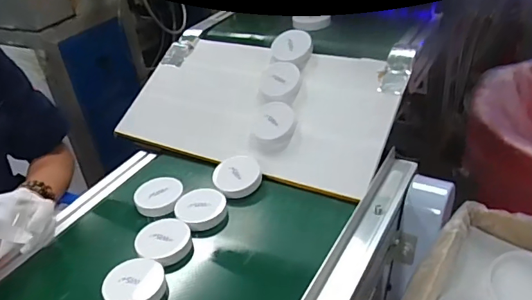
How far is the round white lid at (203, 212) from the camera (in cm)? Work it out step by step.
Opposite edges: (174, 210), (227, 210)
Actual size ≈ 8.1 cm
Size in pixels = 227 − 174 = 53 px
Focal length ≈ 460 px
Depth = focal length × actual size ÷ size in pixels = 460 × 8.1 ÷ 53 = 70.3 cm
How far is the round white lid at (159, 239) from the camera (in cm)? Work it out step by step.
Opposite edges: (134, 242), (192, 242)
Actual size ≈ 8.3 cm
Size in pixels = 192 − 134 = 58 px
Depth = focal length × actual size ÷ size in pixels = 460 × 8.3 ÷ 58 = 65.8 cm
